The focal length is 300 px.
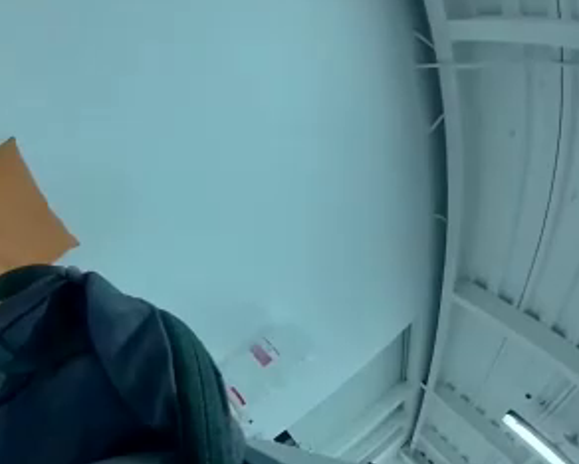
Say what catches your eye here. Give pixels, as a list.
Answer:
- panelled ceiling (564, 149)

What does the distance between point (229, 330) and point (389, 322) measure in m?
1.587

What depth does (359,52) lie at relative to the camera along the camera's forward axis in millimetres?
1454

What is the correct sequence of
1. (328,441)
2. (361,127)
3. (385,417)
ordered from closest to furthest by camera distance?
1. (361,127)
2. (328,441)
3. (385,417)

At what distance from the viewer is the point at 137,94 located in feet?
2.930

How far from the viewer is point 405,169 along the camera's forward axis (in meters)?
1.932

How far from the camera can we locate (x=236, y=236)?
1.299m

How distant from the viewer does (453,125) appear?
1.782 metres

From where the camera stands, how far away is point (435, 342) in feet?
10.468

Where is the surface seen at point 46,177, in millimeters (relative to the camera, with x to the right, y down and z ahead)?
(-747, -212, 761)

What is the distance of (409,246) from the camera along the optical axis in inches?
88.35

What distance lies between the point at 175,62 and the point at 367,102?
994 mm

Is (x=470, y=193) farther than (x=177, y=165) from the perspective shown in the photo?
Yes

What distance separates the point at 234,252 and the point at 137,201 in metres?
0.491

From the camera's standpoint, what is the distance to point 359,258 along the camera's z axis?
1908 mm

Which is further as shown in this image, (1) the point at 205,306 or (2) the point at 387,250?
(2) the point at 387,250

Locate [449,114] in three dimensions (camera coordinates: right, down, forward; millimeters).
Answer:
(950, -708, 1756)

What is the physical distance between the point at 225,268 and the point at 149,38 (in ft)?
3.085
